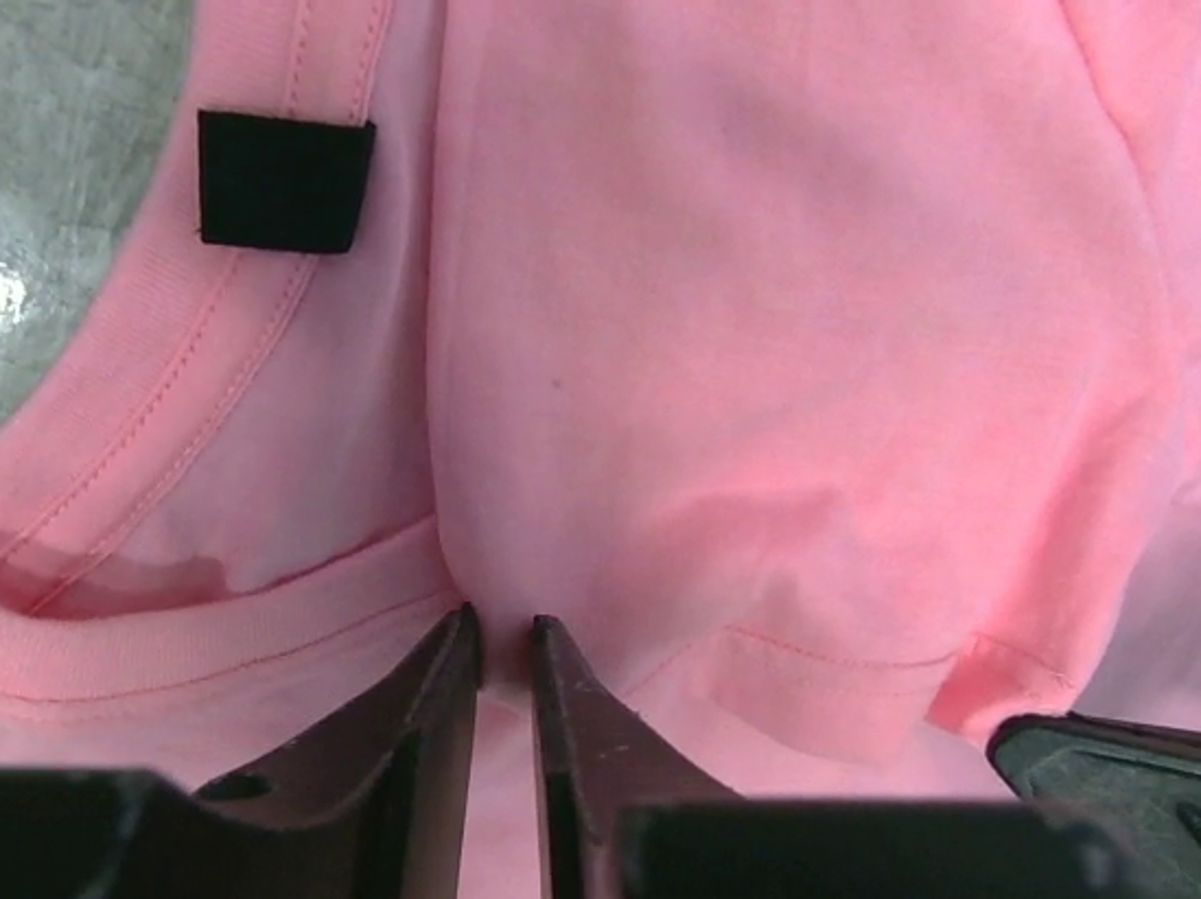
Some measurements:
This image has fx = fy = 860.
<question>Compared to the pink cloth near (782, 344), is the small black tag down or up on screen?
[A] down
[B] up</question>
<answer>B</answer>
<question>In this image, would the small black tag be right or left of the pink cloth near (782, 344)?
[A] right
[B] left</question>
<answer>B</answer>
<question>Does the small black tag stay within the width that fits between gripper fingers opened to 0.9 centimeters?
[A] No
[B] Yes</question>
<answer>A</answer>
